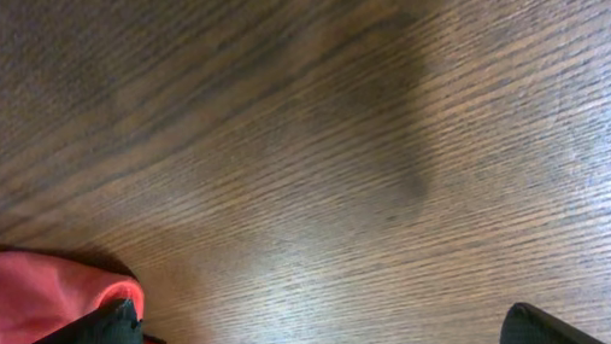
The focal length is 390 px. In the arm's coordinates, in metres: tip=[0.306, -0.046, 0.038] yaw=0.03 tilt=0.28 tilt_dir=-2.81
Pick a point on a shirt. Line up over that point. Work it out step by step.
Shirt: at (11, 313)
Where the gripper would land: (359, 210)
Gap right in the image: about -0.173 m
Gap up in the image: about -0.081 m
Image right, in the arm's axes = (cos(yaw), sin(yaw)) = (cos(0.03), sin(0.03)) = (1.000, 0.030)
Image up, in the arm's axes = (-sin(yaw), cos(yaw)) = (-0.030, 1.000)
Move = gap right * image right + gap up * image up = -0.173 * (1.000, 0.030) + (-0.081) * (-0.030, 1.000) = (-0.171, -0.086) m
Goal = tip + move = (0.306, -0.046) + (-0.171, -0.086) = (0.135, -0.132) m
Length of the move = sqrt((-0.171)^2 + (-0.086)^2) = 0.191 m
Lined up before moving (within 0.02 m)? 0.191 >= 0.02, so no
